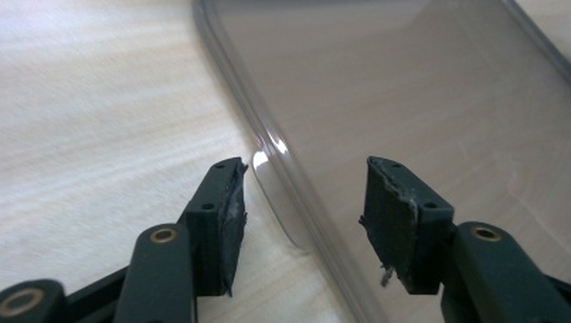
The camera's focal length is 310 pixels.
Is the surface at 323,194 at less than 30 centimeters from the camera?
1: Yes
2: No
1
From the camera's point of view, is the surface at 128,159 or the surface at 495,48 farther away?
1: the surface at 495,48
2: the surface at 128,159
1
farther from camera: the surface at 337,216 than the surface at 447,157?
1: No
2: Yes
1
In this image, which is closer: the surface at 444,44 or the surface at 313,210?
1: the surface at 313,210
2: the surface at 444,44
1
